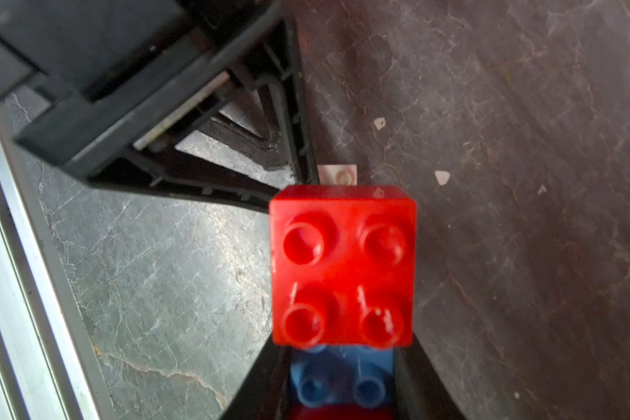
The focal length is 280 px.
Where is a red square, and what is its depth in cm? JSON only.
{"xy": [343, 231], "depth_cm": 6.0}
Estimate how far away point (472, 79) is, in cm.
17.2
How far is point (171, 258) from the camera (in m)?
0.170
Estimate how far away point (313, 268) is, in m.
0.061
